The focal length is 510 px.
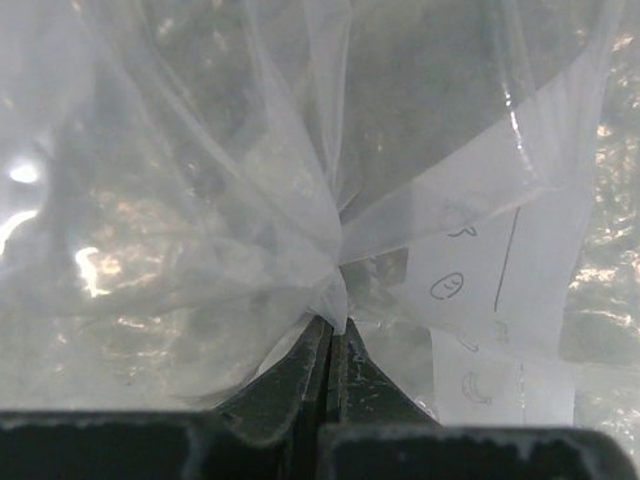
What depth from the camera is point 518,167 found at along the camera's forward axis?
0.500 feet

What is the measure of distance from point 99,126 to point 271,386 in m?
0.08

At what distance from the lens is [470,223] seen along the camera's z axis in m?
0.16

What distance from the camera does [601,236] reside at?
17.2 centimetres

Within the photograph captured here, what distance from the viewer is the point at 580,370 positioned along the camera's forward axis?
0.19 metres

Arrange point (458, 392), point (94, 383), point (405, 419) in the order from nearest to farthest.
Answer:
point (405, 419) → point (94, 383) → point (458, 392)

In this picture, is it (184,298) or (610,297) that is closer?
(184,298)

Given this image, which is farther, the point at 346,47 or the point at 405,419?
the point at 346,47

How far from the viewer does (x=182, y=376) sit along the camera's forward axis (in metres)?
0.16

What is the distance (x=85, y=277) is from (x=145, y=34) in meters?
0.07

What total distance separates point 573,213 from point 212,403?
13.4cm

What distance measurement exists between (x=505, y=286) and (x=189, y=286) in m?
0.10

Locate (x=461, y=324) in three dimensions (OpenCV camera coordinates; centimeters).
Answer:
(4.9, 2.9, 17.2)

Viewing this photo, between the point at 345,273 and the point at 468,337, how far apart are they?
0.167 ft

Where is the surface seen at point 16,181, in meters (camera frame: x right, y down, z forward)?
(-0.075, -0.014, 0.132)

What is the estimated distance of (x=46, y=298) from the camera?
143 millimetres

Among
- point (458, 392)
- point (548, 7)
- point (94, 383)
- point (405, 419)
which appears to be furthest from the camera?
point (458, 392)

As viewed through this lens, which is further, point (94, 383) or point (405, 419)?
point (94, 383)

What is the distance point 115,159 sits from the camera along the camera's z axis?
0.444 ft

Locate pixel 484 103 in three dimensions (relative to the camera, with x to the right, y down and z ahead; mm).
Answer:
(48, -39, 146)

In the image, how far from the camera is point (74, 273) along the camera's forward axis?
0.465ft

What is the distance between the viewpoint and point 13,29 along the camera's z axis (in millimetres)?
118

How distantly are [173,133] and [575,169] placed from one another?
0.397 ft
